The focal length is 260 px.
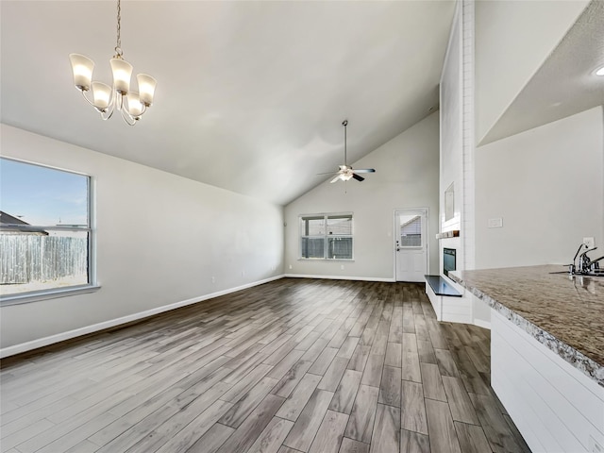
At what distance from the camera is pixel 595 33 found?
1.58 m

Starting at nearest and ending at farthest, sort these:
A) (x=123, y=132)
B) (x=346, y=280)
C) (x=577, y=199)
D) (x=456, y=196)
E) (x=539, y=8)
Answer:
(x=539, y=8)
(x=577, y=199)
(x=123, y=132)
(x=456, y=196)
(x=346, y=280)

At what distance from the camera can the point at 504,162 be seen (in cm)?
334

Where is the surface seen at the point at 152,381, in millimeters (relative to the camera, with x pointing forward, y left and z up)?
(2270, 1296, -1345)

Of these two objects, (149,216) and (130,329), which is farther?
(149,216)

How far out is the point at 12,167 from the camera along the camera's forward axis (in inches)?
115

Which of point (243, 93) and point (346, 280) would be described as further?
point (346, 280)

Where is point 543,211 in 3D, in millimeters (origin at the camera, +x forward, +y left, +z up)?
(3021, -2782, 169)

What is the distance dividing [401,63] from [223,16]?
318 centimetres

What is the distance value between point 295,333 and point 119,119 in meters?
3.47

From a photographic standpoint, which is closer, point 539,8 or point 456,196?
point 539,8

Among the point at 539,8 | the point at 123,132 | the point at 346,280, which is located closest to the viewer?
the point at 539,8

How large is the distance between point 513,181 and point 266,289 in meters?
5.18

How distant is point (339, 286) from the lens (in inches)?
266

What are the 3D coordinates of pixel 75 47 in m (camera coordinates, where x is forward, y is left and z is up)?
(2.33, 2.01, 1.59)

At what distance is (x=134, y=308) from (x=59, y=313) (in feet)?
3.01

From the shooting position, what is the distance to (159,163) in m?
4.28

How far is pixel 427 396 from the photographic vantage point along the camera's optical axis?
79.4 inches

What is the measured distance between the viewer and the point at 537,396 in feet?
4.63

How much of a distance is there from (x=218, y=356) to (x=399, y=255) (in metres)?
5.87

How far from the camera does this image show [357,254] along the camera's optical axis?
25.4 ft

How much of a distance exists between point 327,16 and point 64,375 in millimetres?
4586

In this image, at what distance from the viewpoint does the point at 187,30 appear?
252cm
